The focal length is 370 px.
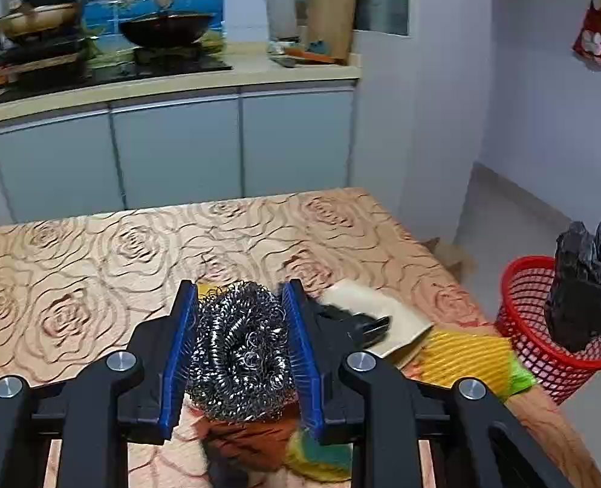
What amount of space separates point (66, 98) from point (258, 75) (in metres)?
0.532

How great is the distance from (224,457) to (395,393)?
7.35 inches

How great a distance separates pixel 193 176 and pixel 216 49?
0.647m

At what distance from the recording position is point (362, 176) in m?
1.204

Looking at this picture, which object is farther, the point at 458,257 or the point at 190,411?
the point at 458,257

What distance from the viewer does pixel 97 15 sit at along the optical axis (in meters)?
1.063

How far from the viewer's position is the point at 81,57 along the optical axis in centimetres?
91.0

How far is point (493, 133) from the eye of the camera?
7.068 ft

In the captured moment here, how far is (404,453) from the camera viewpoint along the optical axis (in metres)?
0.055

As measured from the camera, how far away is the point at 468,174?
1.139m

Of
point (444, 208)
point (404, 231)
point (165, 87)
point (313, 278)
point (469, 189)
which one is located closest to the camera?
point (313, 278)

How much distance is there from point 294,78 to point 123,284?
843 millimetres

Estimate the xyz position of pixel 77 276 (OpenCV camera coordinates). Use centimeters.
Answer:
(-25.0, 4.3, 36.8)

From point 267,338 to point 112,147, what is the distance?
0.961 meters

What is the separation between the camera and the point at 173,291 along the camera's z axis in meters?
0.366

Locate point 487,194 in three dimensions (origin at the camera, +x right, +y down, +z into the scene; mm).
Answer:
(1195, -277, 2137)

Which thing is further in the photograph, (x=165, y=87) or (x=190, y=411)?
(x=165, y=87)

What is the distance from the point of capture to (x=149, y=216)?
1.578ft

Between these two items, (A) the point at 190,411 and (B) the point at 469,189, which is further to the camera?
(B) the point at 469,189

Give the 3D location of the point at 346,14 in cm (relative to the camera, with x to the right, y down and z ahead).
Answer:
(16.5, -68.7, 97.7)

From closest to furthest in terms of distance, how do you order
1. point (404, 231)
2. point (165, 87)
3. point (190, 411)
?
point (190, 411)
point (404, 231)
point (165, 87)

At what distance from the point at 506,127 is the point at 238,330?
246.4 cm

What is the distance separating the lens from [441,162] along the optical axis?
1053 mm
